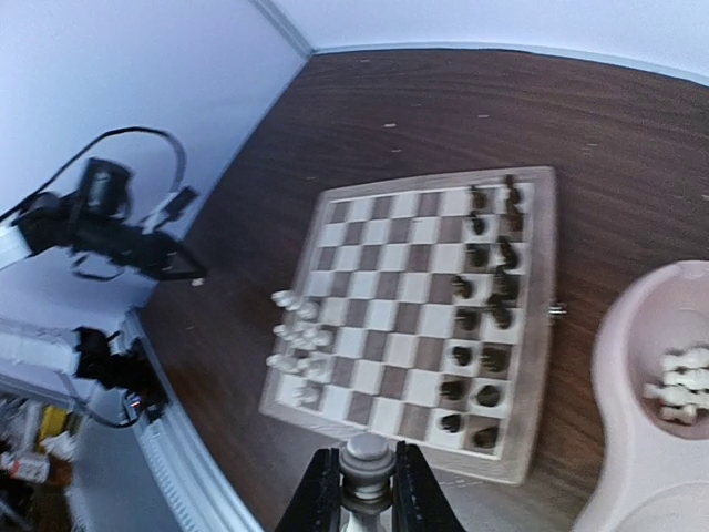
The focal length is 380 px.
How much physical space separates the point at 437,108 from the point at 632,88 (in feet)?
0.857

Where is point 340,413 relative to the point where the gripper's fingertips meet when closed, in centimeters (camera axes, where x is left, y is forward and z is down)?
(2.0, 24.9, 9.0)

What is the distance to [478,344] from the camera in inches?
11.86

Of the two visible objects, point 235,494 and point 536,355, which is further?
point 235,494

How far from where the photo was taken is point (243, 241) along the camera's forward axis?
22.96 inches

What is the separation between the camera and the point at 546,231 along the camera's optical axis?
0.307 metres

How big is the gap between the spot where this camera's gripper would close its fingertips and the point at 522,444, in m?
0.216

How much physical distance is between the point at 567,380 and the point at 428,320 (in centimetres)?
13.6

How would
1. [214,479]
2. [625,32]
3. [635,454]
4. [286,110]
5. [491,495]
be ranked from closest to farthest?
[635,454], [491,495], [625,32], [214,479], [286,110]

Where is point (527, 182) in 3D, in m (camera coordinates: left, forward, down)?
(-0.162, 0.334, -0.078)

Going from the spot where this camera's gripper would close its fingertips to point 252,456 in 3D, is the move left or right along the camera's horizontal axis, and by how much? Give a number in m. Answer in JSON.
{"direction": "left", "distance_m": 0.133}

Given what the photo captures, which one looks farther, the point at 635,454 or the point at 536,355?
the point at 536,355

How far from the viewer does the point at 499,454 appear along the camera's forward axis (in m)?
0.253

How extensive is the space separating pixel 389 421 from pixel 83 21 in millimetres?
806

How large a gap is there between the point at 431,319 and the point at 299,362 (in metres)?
0.150

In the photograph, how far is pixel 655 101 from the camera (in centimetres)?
30.6

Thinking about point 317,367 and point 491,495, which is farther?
point 317,367

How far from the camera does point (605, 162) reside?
1.050 feet

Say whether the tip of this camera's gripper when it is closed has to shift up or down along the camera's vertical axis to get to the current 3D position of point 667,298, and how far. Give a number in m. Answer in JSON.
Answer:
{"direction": "up", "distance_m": 0.027}

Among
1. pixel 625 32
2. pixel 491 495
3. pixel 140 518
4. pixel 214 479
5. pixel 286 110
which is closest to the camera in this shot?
pixel 491 495

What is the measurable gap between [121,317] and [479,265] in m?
0.772

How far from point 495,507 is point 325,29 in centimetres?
84.7

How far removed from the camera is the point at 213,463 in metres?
0.430

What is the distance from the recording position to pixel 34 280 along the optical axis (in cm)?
56.6

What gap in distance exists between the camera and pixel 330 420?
0.344 metres

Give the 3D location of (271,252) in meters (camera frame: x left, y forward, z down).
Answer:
(0.127, 0.531, -0.016)

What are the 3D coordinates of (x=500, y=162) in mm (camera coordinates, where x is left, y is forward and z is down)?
(-156, 389, -112)
